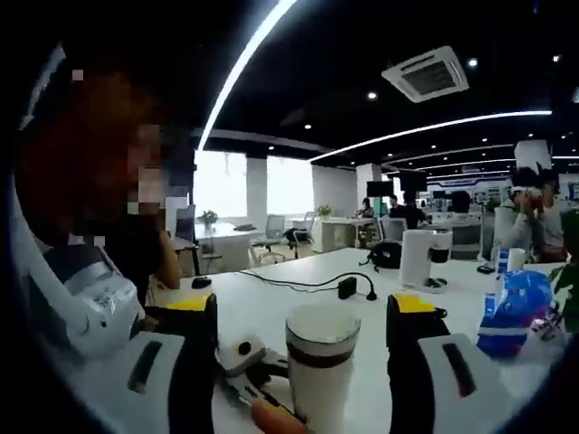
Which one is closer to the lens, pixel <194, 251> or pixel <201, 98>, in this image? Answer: pixel <194, 251>
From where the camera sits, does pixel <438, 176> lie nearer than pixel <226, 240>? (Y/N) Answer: N
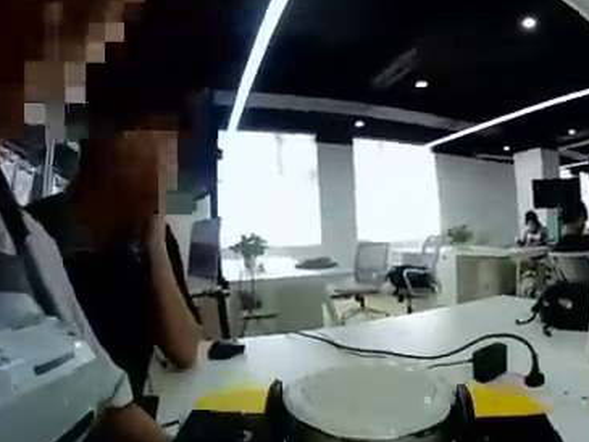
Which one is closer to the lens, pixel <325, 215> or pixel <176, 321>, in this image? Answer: pixel <176, 321>
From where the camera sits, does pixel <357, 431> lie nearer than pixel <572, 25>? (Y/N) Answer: Y
